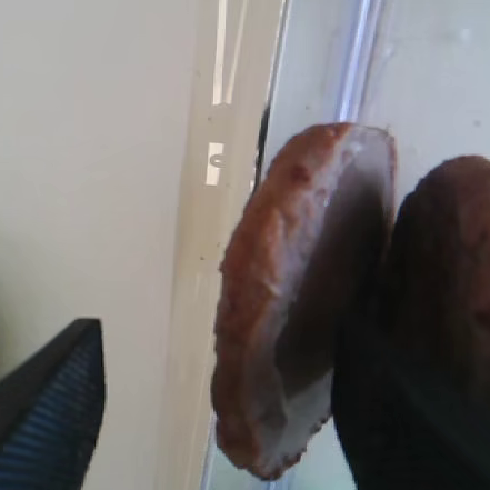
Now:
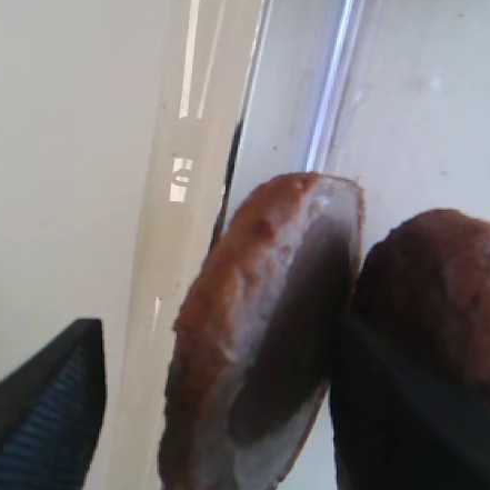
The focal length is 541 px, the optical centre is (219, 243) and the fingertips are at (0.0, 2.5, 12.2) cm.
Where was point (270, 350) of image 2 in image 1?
[310, 288]
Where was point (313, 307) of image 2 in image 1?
[351, 252]
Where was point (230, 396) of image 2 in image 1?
[276, 328]
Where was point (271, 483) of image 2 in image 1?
[315, 424]
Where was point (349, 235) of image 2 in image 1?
[382, 185]
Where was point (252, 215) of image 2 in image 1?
[288, 162]
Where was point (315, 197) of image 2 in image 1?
[348, 143]
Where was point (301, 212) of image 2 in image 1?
[335, 158]
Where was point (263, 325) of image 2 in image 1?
[304, 263]
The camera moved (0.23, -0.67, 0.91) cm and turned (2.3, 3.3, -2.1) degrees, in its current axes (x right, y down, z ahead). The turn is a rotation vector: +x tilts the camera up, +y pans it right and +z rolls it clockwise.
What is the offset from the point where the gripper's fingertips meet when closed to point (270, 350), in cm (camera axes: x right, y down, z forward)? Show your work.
Same point in image 1: (310, 288)
Lens distortion: small
Without the rotation = (310, 288) rotated by (-2.3, -3.3, 2.1) degrees = (276, 312)
Disparity in y = 312 − 350 = -38 px
Pixels from centre = 312 − 243 = 69 px
Depth = (focal length × move down − pixels from centre × move ahead) ÷ disparity = (541 × (-0.67) − 69 × 0.91) ÷ (-38) = (-362.47 − 62.79) ÷ (-38) = -425.26 ÷ (-38) = 11.2 cm
Right of the camera = (x − centre x) × depth ÷ focal length = (270 − 219) × 11.2 ÷ 541 = 1.1 cm
Down from the camera = (y − centre y) × depth ÷ focal length = (350 − 243) × 11.2 ÷ 541 = 2.2 cm
Offset = (right, down, depth) − fingertips = (1.1, 2.2, 11.2) − (0.0, 2.5, 12.2) = (1.1, -0.3, -1.0) cm
Between the fingers? yes
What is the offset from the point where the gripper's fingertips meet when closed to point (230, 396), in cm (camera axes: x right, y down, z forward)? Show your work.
Same point in image 1: (276, 328)
Lens distortion: small
Without the rotation = (276, 328) rotated by (-2.3, -3.3, 2.1) degrees = (241, 351)
Disparity in y = 351 − 396 = -45 px
Pixels from centre = 351 − 243 = 108 px
Depth = (focal length × move down − pixels from centre × move ahead) ÷ disparity = (541 × (-0.67) − 108 × 0.91) ÷ (-45) = (-362.47 − 98.28) ÷ (-45) = -460.75 ÷ (-45) = 10.2 cm
Right of the camera = (x − centre x) × depth ÷ focal length = (230 − 219) × 10.2 ÷ 541 = 0.2 cm
Down from the camera = (y − centre y) × depth ÷ focal length = (396 − 243) × 10.2 ÷ 541 = 2.9 cm
Offset = (right, down, depth) − fingertips = (0.2, 2.9, 10.2) − (0.0, 2.5, 12.2) = (0.2, 0.4, -2.0) cm
Between the fingers? yes
